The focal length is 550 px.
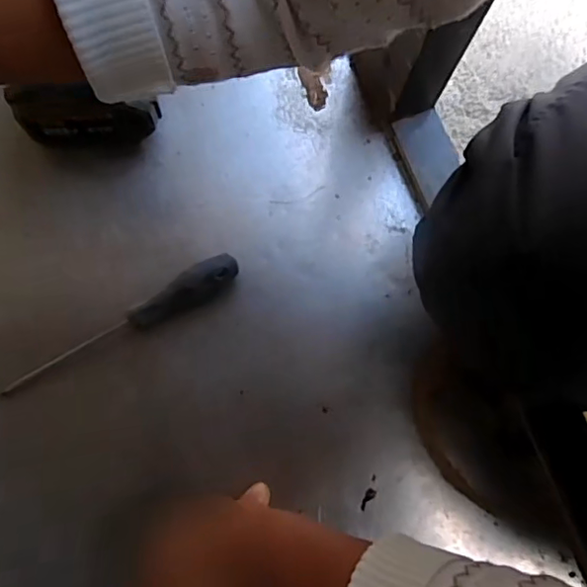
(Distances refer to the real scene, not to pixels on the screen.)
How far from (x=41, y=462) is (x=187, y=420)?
4.63 inches

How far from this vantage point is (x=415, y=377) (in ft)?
1.530

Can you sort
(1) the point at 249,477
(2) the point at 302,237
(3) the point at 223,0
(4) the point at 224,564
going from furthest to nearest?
(2) the point at 302,237 > (1) the point at 249,477 > (4) the point at 224,564 > (3) the point at 223,0

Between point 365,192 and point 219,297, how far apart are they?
6.41 inches

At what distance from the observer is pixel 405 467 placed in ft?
1.471

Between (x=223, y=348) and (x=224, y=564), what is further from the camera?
(x=223, y=348)

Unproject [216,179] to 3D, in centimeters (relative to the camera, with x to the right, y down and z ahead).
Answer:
(-7.1, -10.5, 50.1)

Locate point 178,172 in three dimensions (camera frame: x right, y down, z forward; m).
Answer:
(-0.106, -0.111, 0.499)

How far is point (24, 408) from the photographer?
42.9 centimetres

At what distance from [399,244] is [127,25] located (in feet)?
1.014

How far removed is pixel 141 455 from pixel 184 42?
319mm

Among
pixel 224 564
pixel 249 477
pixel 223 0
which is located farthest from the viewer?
pixel 249 477

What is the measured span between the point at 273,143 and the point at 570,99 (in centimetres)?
25.6

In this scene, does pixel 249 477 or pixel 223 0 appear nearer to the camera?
pixel 223 0

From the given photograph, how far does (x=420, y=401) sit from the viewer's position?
462 millimetres

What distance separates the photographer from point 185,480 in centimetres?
43.3

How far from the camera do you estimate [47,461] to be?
42.4 centimetres

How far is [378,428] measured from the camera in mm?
455

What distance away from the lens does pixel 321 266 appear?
0.479m

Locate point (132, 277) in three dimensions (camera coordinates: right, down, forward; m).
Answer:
(-0.140, -0.014, 0.471)

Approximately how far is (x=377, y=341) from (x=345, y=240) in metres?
0.091

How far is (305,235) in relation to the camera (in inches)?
19.10
